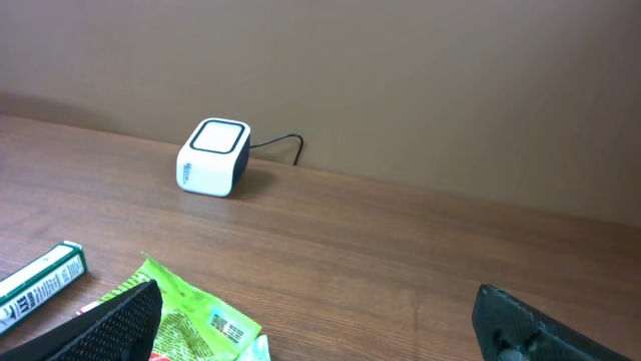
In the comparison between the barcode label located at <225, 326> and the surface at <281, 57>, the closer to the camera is the barcode label located at <225, 326>.
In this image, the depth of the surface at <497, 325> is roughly eight centimetres.
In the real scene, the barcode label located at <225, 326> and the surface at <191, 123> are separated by forty-eight centimetres, point to point.
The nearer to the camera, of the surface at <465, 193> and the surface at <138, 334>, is the surface at <138, 334>.
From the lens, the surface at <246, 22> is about fifty-five centimetres away.
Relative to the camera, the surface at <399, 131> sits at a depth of fifty-nine centimetres.
